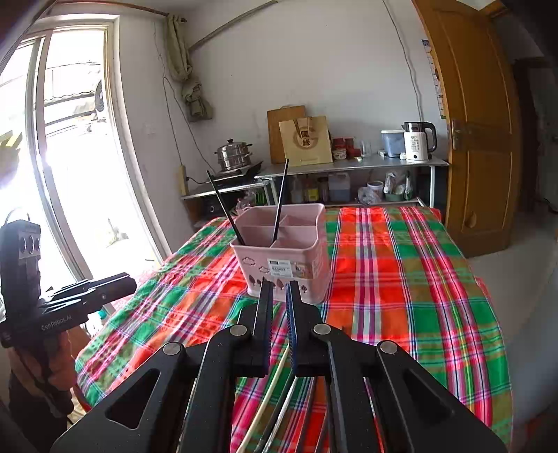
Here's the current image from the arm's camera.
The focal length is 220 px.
> Need depth of the point at (292,181) from the camera. Report lengths in metres. No need to be exact. Return JSON.
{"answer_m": 1.6}
> Need depth of the point at (134,168) from the camera. Report lengths in metres. No need to be exact. Return JSON.
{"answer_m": 1.2}
> Need depth of the point at (443,146) from the camera. Report lengths in metres. No need to be exact. Return JSON.
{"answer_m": 1.2}
> Need depth of the point at (346,174) from the camera. Report lengths in metres. No need to be exact. Return JSON.
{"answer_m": 1.4}
